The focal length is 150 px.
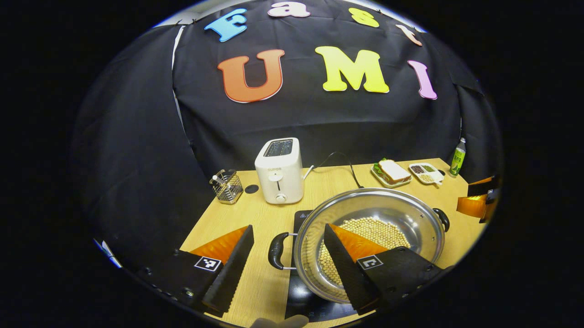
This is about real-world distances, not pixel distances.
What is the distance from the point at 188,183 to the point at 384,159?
2.896 feet

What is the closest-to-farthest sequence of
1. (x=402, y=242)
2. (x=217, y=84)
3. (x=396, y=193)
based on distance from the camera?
(x=402, y=242), (x=396, y=193), (x=217, y=84)

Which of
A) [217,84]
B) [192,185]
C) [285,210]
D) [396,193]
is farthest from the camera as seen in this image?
[192,185]

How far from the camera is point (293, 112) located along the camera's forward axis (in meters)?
0.546

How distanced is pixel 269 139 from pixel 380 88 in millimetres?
572

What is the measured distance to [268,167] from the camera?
1.101 ft

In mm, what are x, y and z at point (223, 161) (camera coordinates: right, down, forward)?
(-321, -22, 641)

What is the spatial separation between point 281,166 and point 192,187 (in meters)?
0.541

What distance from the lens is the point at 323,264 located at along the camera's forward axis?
0.173m

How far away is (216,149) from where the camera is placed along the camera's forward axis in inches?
24.09

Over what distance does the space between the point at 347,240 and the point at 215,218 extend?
1.223 feet

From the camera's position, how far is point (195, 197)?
60.7 cm

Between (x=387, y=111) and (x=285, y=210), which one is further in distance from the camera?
(x=387, y=111)

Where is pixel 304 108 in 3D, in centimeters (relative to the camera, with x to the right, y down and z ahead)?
(5.1, -25.9, 53.7)

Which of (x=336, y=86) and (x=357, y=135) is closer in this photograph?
(x=336, y=86)

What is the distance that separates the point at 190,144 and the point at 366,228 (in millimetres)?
760

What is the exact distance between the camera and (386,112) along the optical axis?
1.706 ft

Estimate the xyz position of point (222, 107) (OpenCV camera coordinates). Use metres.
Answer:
(-0.291, -0.282, 0.527)

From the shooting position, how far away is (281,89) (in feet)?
1.649

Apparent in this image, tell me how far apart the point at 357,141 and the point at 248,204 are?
524 mm

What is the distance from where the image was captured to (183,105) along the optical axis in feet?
1.632

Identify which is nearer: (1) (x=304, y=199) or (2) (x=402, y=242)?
(2) (x=402, y=242)

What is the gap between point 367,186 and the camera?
43.2 centimetres
